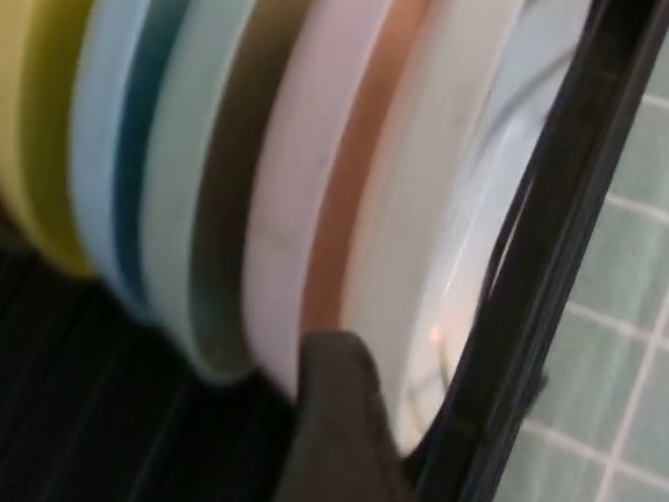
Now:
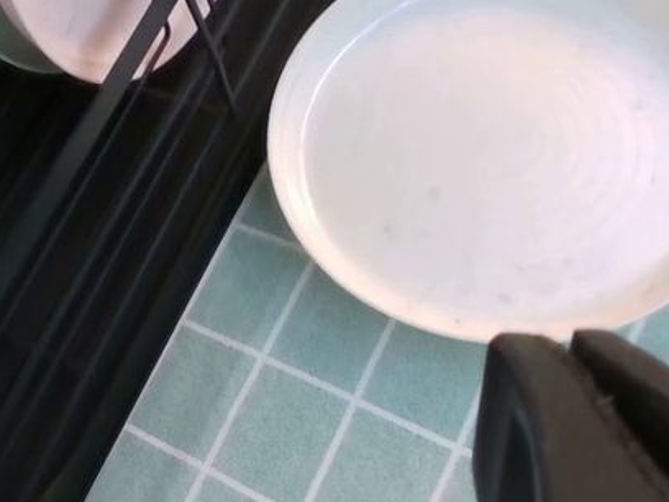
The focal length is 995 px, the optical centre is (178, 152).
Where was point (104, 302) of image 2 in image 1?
out of view
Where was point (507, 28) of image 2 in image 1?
out of view
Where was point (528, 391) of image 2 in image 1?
on the gripper
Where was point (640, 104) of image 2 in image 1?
out of view
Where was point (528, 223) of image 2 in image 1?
out of view
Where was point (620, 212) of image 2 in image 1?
out of view
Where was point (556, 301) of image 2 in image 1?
out of view
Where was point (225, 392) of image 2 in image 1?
out of view
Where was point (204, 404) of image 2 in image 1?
out of view
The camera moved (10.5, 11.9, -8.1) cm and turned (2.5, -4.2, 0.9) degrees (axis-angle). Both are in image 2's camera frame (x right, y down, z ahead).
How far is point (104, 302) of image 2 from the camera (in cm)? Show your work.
In image 1: out of view, so can't triangulate
Depth by eye ≈ 42.4 cm
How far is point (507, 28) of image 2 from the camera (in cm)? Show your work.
In image 1: out of view, so can't triangulate
Depth by eye ≈ 43.8 cm
